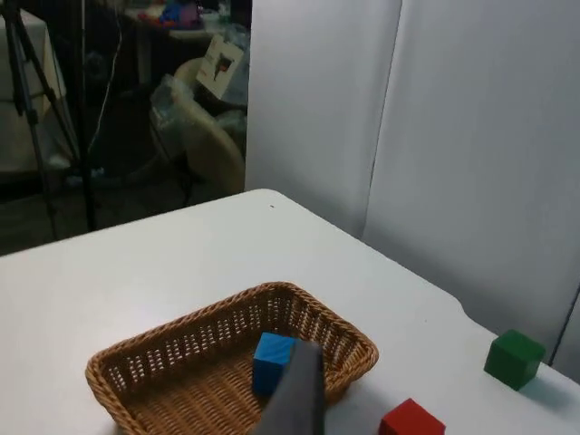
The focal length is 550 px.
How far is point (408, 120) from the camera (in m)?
0.93
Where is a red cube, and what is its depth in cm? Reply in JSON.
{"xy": [408, 419], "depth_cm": 58.6}
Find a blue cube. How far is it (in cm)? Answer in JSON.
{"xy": [273, 353], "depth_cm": 63.6}
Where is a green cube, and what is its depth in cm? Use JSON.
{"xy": [514, 357], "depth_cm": 69.5}
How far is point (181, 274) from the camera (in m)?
0.88
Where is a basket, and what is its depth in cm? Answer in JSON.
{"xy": [176, 380], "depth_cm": 66.8}
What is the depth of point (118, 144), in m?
3.04
